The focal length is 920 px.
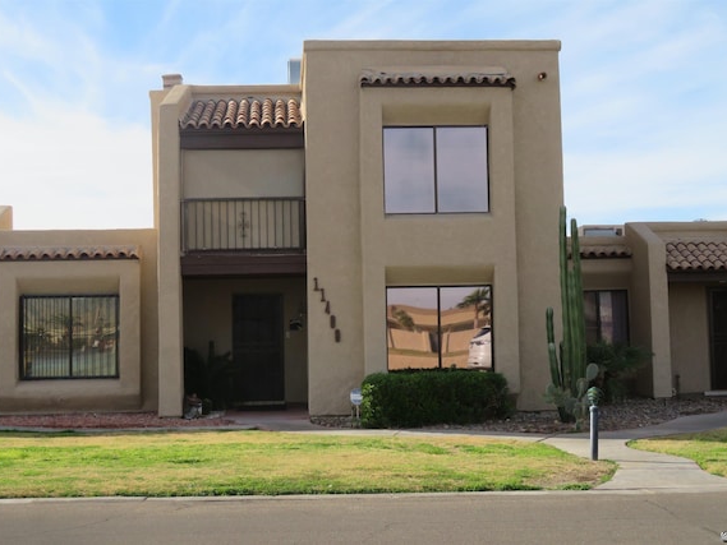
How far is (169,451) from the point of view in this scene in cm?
1304

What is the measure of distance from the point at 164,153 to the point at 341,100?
12.1 ft

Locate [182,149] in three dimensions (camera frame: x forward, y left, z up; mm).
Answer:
(18796, 3713, 2511)

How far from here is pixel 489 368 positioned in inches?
717

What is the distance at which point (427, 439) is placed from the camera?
14.6 metres

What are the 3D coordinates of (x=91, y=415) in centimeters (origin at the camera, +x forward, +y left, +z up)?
(1838, 545, -287)

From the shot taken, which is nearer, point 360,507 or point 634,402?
point 360,507

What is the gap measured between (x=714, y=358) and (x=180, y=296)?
12.3 meters

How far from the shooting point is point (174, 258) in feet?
59.3

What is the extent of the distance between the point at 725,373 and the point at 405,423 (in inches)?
364

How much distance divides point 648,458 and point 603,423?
13.6 ft

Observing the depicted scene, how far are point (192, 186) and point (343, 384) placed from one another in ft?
16.7

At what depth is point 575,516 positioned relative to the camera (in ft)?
29.2

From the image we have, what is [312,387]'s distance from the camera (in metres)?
17.9

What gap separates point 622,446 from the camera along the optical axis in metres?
13.7

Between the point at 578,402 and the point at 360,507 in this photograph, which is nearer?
the point at 360,507

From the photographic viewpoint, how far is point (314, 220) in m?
18.1

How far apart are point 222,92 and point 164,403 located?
7.57m

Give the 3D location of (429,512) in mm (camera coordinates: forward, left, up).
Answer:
(9111, -657, -2375)

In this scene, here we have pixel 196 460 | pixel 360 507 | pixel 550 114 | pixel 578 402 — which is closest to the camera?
pixel 360 507

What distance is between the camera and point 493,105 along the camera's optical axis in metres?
18.1

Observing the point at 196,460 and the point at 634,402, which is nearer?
the point at 196,460

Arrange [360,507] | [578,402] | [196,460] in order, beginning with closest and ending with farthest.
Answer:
[360,507]
[196,460]
[578,402]
